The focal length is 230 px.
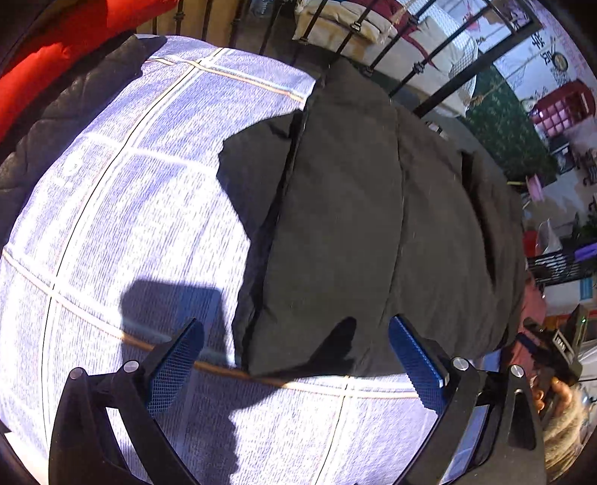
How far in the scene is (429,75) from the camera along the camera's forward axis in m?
0.962

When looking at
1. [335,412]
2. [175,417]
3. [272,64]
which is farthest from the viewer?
[272,64]

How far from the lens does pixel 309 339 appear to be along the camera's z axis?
143 millimetres

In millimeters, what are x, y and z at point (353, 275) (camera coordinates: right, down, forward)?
(37, 22, 152)

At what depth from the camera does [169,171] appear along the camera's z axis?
180 mm

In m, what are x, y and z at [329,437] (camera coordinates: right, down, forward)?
(0.032, 0.201, 0.174)

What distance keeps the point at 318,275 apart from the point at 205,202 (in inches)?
4.57

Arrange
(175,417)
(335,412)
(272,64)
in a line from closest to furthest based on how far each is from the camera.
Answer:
(175,417), (335,412), (272,64)

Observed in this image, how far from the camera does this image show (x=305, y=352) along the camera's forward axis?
14.2 centimetres

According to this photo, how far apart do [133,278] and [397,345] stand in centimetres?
18.9

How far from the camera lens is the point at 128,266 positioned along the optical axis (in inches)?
5.87

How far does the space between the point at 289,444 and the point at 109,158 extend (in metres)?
0.327

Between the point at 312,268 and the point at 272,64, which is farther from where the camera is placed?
the point at 272,64

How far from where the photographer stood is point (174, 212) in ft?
0.572

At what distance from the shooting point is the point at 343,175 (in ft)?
0.540

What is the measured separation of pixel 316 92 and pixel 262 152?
8.0cm

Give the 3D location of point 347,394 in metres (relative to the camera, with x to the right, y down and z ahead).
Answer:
(0.049, 0.153, 0.194)

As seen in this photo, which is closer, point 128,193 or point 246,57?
point 128,193

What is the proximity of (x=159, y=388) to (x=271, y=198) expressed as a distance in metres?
0.147

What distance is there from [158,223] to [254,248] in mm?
86

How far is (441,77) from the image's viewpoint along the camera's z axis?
3.279ft

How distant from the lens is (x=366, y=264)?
0.155 metres
